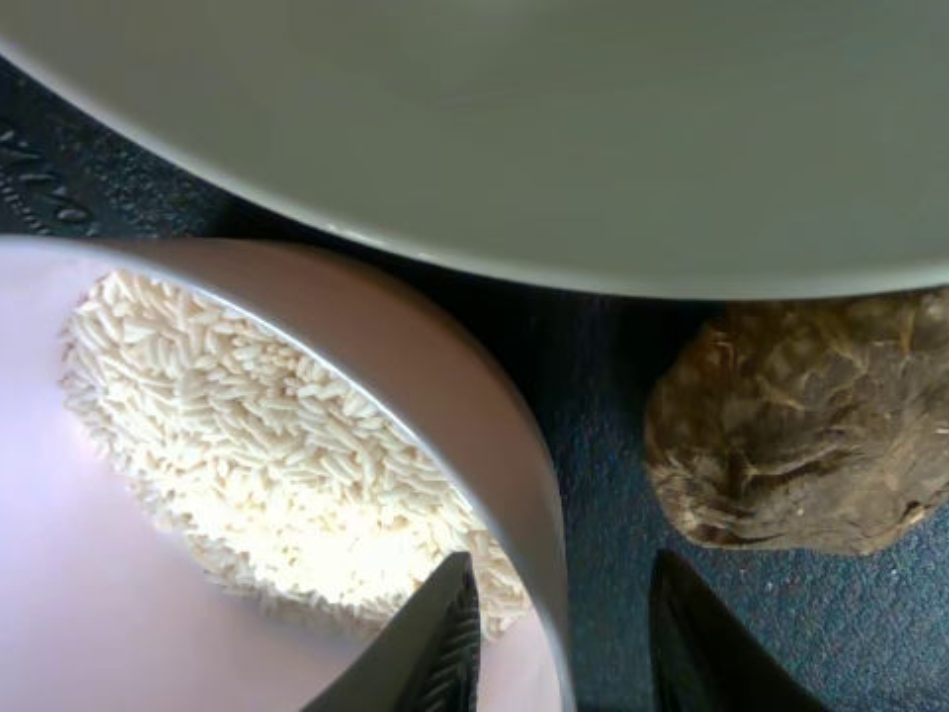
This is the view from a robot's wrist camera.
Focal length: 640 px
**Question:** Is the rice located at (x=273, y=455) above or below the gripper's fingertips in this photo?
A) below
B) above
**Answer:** B

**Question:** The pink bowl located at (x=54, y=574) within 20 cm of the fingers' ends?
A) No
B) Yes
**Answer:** B

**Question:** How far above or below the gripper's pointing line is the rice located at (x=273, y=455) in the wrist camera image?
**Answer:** Up 1.0 cm.

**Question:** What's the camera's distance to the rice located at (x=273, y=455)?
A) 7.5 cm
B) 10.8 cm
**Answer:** B

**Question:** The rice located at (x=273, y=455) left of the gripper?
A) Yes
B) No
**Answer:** A

